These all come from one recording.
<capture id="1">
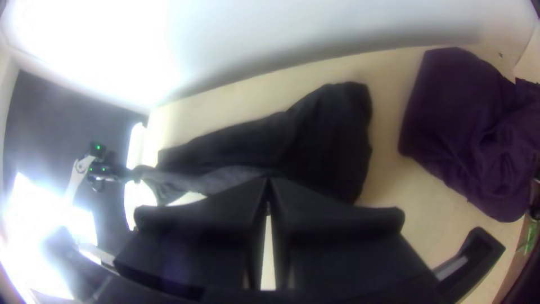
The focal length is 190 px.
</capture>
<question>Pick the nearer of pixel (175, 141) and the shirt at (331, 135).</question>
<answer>the shirt at (331, 135)</answer>
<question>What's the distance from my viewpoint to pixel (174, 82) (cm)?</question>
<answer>74.8 cm</answer>
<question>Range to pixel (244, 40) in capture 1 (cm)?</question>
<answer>45.2 cm</answer>
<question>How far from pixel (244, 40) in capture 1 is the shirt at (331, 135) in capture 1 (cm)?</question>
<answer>33.2 cm</answer>
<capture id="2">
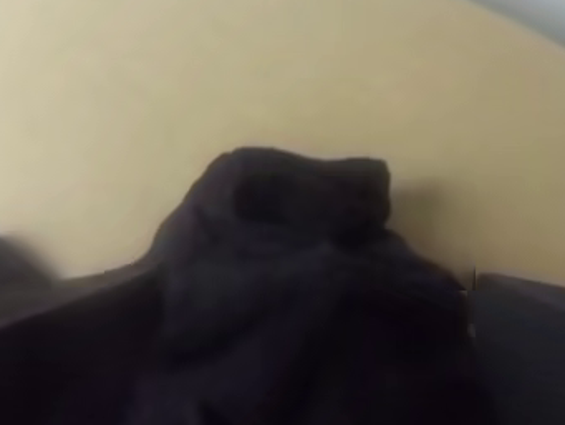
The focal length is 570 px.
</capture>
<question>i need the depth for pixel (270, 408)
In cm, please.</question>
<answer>13.7 cm</answer>
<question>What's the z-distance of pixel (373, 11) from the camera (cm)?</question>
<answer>26.1 cm</answer>
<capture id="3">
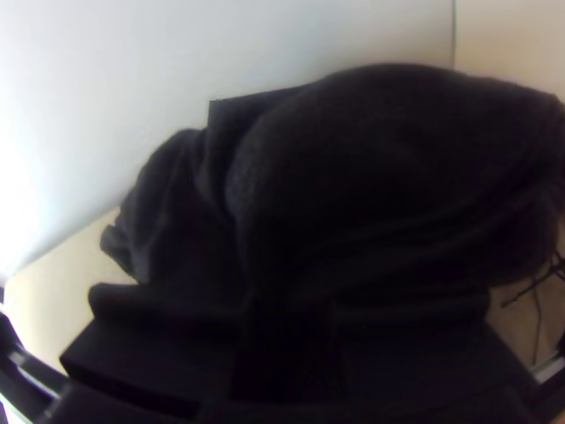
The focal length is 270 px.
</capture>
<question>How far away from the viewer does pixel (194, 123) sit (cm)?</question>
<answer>42.1 cm</answer>
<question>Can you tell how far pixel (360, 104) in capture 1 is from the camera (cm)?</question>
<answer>25.6 cm</answer>
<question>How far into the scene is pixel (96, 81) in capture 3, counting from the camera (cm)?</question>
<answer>29.3 cm</answer>
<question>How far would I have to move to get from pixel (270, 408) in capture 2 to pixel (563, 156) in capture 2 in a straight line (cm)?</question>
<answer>14.9 cm</answer>
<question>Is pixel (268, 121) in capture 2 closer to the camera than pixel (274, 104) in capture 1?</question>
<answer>yes</answer>
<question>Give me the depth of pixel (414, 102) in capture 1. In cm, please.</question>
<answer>19.3 cm</answer>
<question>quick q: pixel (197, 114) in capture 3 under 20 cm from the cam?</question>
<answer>no</answer>
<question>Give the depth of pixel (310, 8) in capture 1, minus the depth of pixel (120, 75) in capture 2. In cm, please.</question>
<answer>7.6 cm</answer>
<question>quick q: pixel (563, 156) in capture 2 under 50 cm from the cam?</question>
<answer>yes</answer>
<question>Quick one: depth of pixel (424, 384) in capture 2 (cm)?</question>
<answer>14.0 cm</answer>
